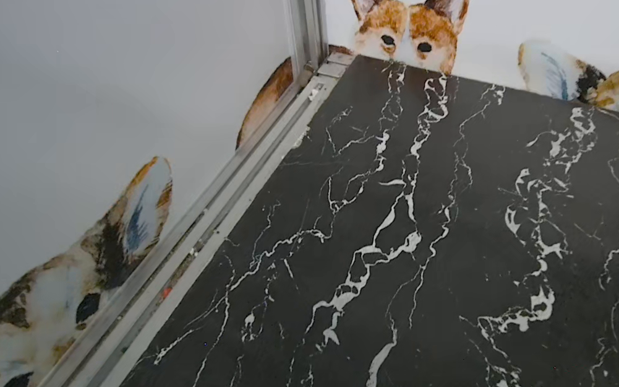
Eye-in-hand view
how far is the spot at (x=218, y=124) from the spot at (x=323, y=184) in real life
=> approximately 5.1 in
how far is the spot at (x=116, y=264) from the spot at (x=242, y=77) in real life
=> approximately 7.9 in
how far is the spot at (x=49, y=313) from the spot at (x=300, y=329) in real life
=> approximately 6.8 in
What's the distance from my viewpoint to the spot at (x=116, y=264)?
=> approximately 14.5 in
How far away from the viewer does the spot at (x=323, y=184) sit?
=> approximately 14.6 in
